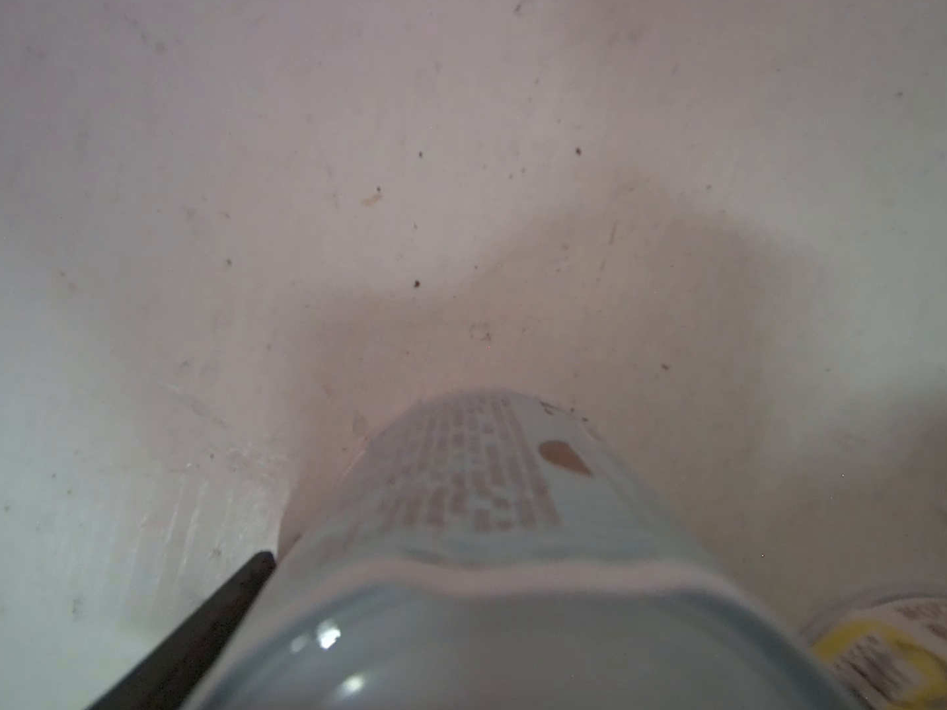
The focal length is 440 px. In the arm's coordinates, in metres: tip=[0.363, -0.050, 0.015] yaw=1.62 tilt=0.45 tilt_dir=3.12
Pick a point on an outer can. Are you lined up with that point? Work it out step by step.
Outer can: pixel (942, 668)
Where the gripper would land: (468, 570)
Error right in the image ≈ 0.086 m
Error up in the image ≈ -0.006 m
Image right, in the arm's axes = (cos(yaw), sin(yaw)) = (cos(1.62), sin(1.62)) = (-0.049, 0.999)
Image up, in the arm's axes = (-sin(yaw), cos(yaw)) = (-0.999, -0.049)
Move = error right × image right + error up × image up = 0.086 × (-0.049, 0.999) + (-0.006) × (-0.999, -0.049) = (0.002, 0.086) m
Goal = tip + move = (0.363, -0.050) + (0.002, 0.086) = (0.365, 0.036) m
Distance to move = √(0.002² + 0.086²) = 0.086 m
Lined up (within 0.02 m)? 0.086 ≥ 0.02, so no
